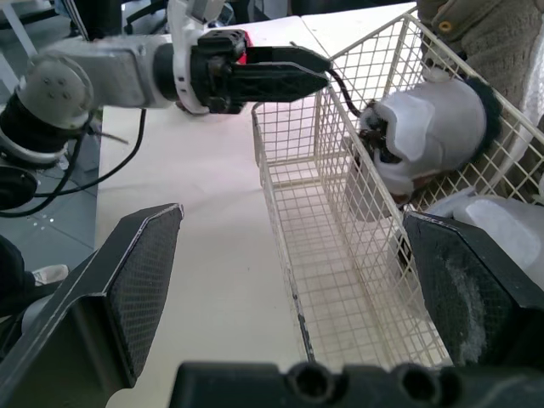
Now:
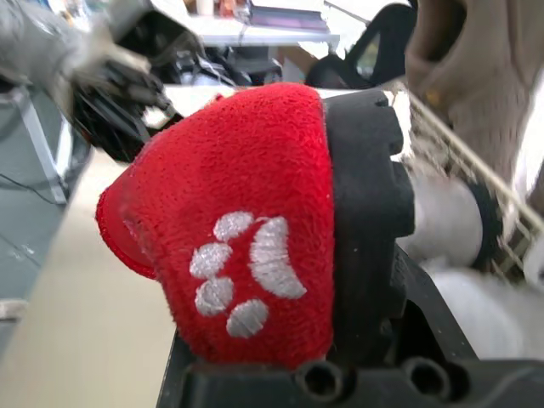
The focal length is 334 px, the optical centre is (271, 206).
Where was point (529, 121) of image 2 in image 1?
[541, 41]
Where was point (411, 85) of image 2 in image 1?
[423, 17]
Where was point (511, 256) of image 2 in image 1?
[528, 177]
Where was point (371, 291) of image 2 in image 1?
moved
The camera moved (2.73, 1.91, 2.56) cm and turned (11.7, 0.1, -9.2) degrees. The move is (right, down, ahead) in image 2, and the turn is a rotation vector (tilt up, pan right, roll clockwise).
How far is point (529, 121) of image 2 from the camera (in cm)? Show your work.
Match in image 1: (541, 41)
Lens distortion: too large to triangulate
Depth ≈ 19.3 cm
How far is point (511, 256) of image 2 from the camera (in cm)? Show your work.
Match in image 1: (528, 177)
Lens distortion: too large to triangulate
Depth ≈ 14.0 cm
